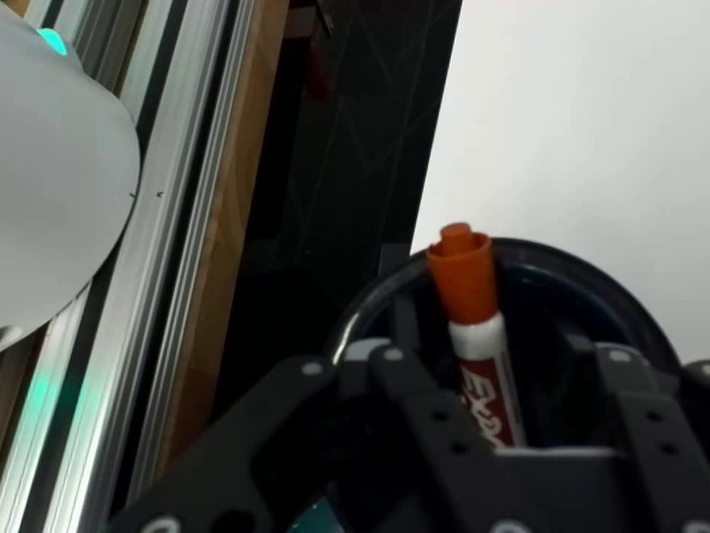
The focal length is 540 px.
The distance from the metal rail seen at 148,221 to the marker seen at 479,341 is 14.7 cm.
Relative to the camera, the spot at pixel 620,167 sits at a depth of 26.4 cm.
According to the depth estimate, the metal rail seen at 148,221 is 22.7 cm from the camera.
